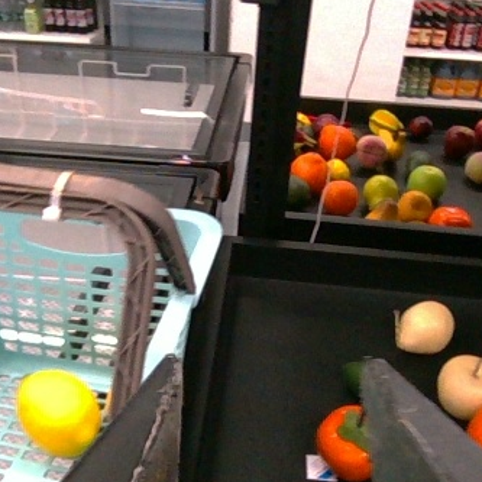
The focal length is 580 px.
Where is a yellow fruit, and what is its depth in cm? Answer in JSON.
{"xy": [57, 406], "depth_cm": 47.4}
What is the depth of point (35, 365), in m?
0.59
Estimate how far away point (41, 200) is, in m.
0.29
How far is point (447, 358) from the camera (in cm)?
86.1
